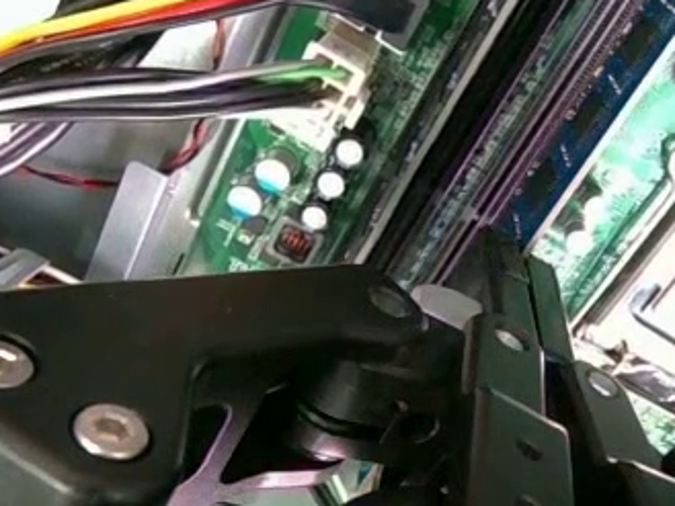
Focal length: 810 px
camera-nearest of the purple sheen at (579, 82) and the point at (17, 259): the purple sheen at (579, 82)
the point at (150, 468) range from camera: 7.3 centimeters
camera range to the point at (515, 226): 18.7 centimeters
more remote of the point at (655, 285) and the point at (349, 85): the point at (655, 285)
camera depth of the point at (288, 44): 18.4 centimeters
